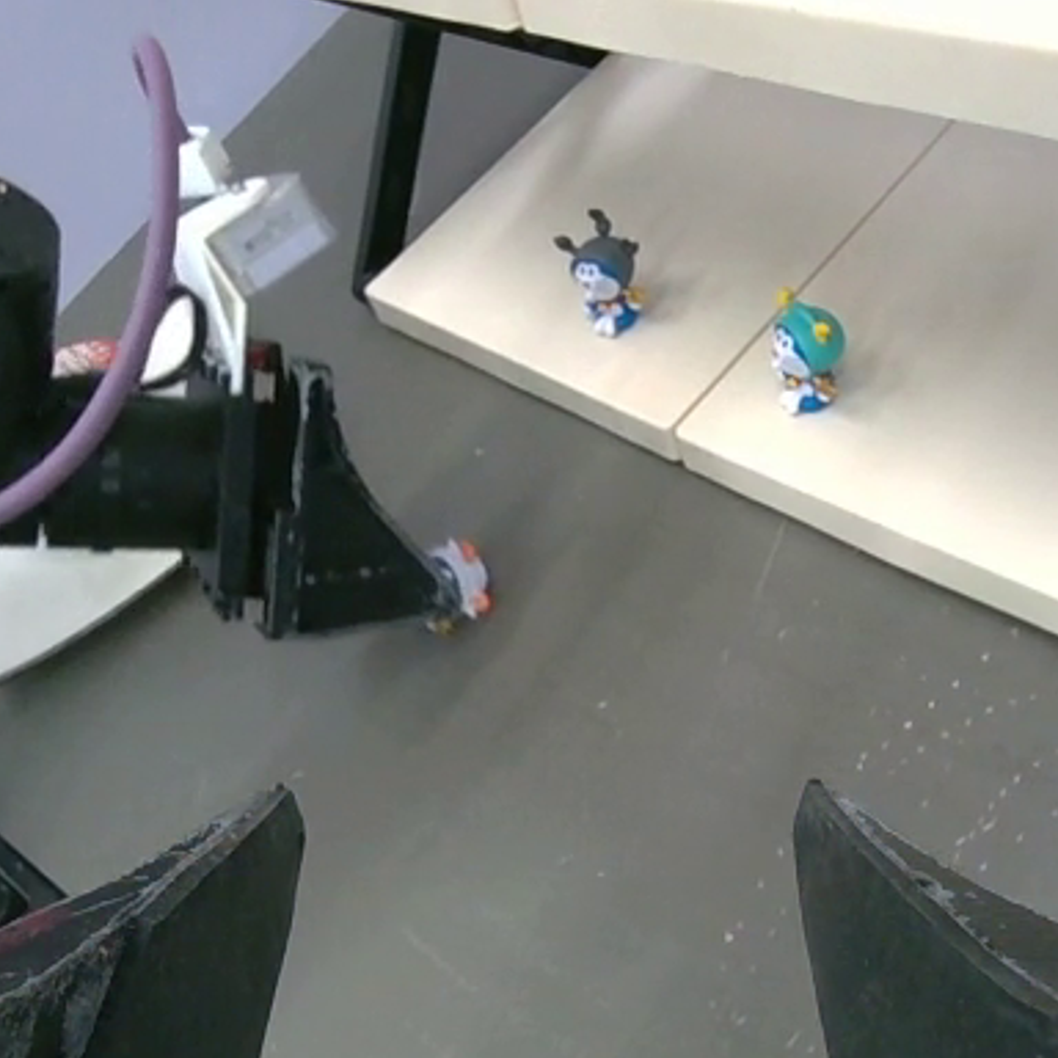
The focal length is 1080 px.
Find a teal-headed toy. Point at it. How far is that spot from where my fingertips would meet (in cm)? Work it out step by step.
Where the fingertips would meet: at (545, 811), depth ≈ 14.9 cm
Teal-headed toy: at (808, 340), depth ≈ 42.2 cm
Ahead = object depth - fingertip depth = 42.2 - 14.9 = 27.3 cm
Right of the fingertips ≈ 9.6 cm
Down from the fingertips ≈ -14.7 cm
Straight-line distance = √(ahead² + right² + down²) = √(27.3² + 9.6² + (-14.7)²) = 32.5 cm
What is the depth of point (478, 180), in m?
0.619
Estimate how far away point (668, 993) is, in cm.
38.0
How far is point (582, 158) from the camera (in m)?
0.598
